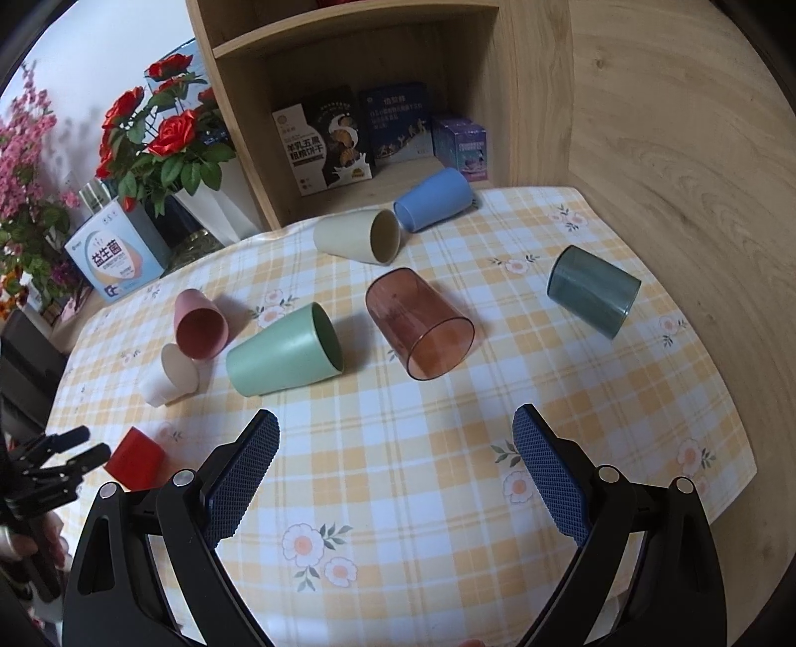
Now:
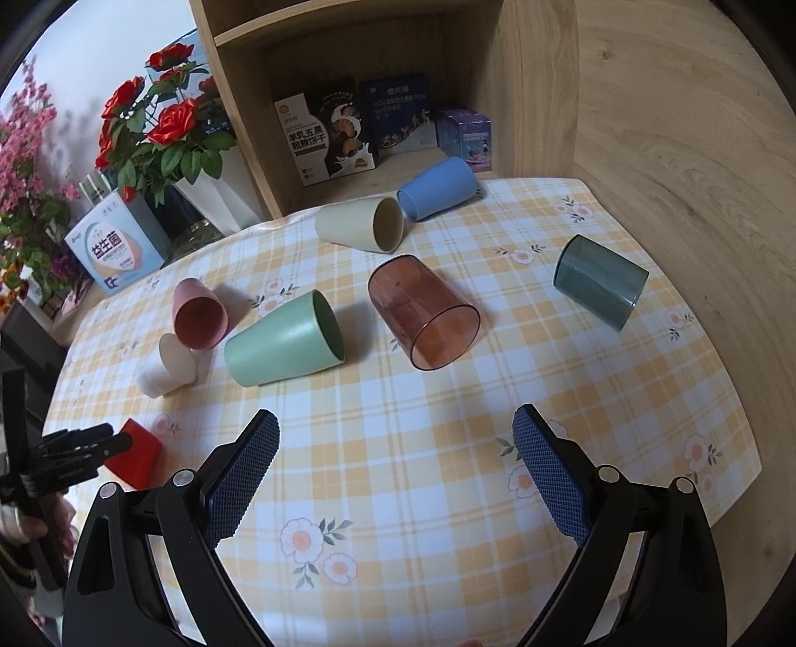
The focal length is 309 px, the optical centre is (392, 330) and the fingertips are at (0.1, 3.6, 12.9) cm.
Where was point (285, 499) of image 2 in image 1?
[286, 505]
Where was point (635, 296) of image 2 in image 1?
[628, 304]
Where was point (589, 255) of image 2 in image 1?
[583, 264]
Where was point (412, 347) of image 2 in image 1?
[409, 357]
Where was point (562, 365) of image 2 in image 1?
[556, 373]
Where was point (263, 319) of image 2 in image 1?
[263, 330]
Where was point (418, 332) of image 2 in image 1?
[414, 343]
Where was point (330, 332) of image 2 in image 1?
[329, 343]
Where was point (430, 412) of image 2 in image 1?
[426, 421]
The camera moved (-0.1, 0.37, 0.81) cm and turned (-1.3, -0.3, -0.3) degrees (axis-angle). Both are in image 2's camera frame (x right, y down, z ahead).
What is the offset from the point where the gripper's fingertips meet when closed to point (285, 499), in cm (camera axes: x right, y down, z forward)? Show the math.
In image 1: (286, 505)
Lens distortion: too large to triangulate
Depth ≈ 22.1 cm
Right of the camera ≈ -9.1 cm
Down from the camera ≈ 14.2 cm
Offset = (right, down, depth) - fingertips = (-9.1, 14.2, 22.1) - (0.1, 3.6, 12.9) = (-9.2, 10.6, 9.2) cm
If I closed now, would that point be between the fingertips? no
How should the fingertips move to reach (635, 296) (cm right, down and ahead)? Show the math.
In image 1: (628, 304)
Lens distortion: too large to triangulate
Depth ≈ 22.0 cm
Right of the camera ≈ 22.5 cm
Down from the camera ≈ -3.2 cm
Offset = (right, down, depth) - fingertips = (22.5, -3.2, 22.0) - (0.1, 3.6, 12.9) = (22.4, -6.8, 9.1) cm
If I closed now, would that point be between the fingertips? no
